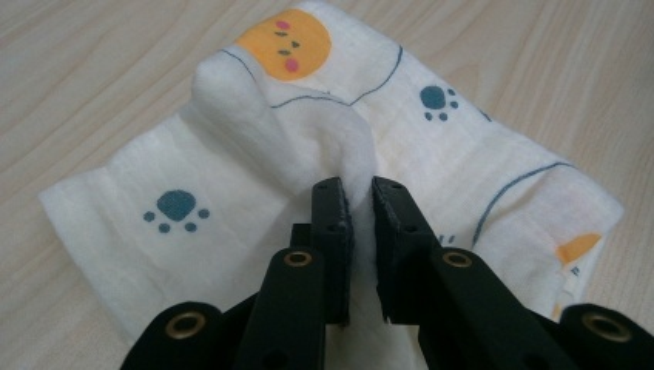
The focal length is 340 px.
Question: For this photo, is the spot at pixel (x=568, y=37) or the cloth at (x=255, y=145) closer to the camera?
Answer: cloth at (x=255, y=145)

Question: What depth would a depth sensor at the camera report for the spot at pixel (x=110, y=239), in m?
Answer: 0.090

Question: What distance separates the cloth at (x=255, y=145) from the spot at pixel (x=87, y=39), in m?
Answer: 0.106

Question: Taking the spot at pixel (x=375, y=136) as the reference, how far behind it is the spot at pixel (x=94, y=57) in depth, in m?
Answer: 0.027

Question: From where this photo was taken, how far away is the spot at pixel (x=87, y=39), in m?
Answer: 0.144

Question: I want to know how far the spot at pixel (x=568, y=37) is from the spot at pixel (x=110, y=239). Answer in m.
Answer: 0.205

